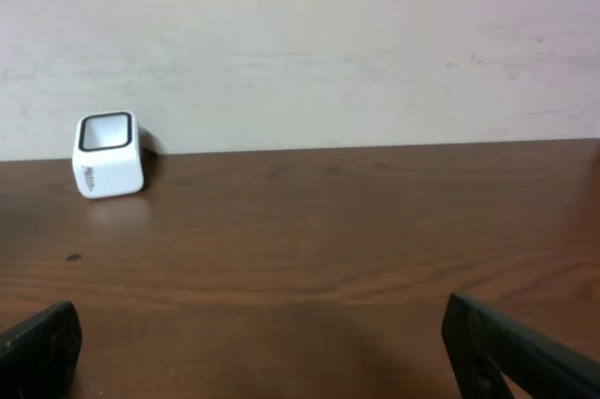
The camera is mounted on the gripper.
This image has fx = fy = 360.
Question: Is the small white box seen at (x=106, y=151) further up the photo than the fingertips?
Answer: Yes

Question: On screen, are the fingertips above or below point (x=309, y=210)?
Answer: Below

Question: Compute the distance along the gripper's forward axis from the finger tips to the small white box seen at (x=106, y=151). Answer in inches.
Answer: 15.0 in

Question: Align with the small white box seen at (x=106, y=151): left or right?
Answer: Left

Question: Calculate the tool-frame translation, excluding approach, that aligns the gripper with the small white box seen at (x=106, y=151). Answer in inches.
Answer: Left: 7.8 in; down: 2.7 in

